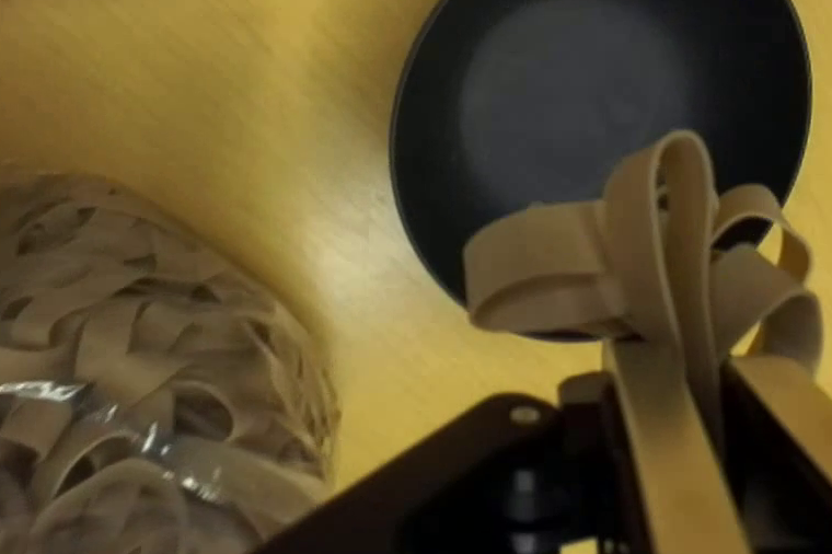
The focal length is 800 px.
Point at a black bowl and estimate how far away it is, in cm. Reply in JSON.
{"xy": [575, 90], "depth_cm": 35.9}
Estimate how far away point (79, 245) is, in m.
0.278
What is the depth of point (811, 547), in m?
0.097
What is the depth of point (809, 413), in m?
0.119
